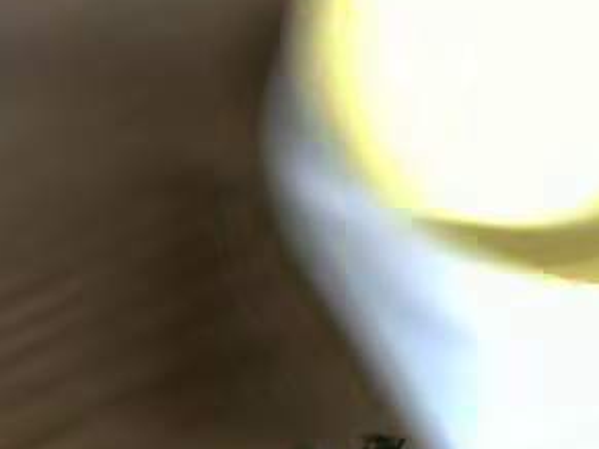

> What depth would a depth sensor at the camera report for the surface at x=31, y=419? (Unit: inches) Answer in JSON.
{"estimate_in": 8.6}
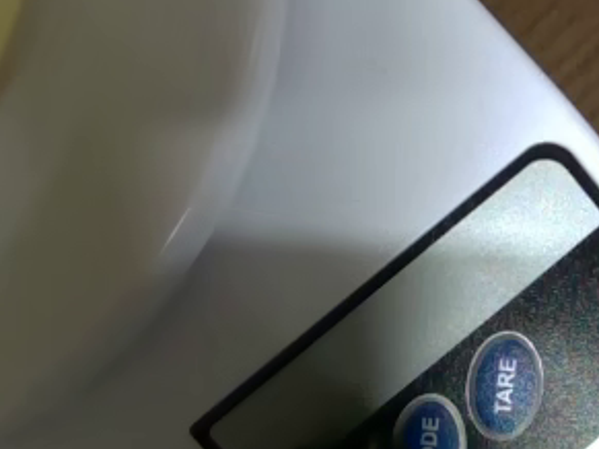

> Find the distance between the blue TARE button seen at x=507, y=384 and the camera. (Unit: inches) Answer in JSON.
{"estimate_in": 3.7}
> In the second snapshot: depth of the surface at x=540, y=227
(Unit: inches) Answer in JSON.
{"estimate_in": 3.7}
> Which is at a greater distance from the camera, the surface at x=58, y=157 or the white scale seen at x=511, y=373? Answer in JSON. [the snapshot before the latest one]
{"estimate": "surface at x=58, y=157"}
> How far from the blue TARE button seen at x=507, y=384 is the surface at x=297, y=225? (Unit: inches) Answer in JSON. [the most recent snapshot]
{"estimate_in": 1.5}
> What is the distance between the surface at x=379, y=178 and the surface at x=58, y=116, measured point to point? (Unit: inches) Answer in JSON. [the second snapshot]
{"estimate_in": 1.7}
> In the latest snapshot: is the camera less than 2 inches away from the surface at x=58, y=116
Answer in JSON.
{"estimate": false}
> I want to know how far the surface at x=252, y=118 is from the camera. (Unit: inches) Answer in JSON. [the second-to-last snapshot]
{"estimate_in": 9.5}
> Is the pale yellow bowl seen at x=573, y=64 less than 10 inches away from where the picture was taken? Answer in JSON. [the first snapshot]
{"estimate": true}
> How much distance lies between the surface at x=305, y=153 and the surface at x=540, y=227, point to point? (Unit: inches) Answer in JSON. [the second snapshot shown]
{"estimate_in": 1.4}
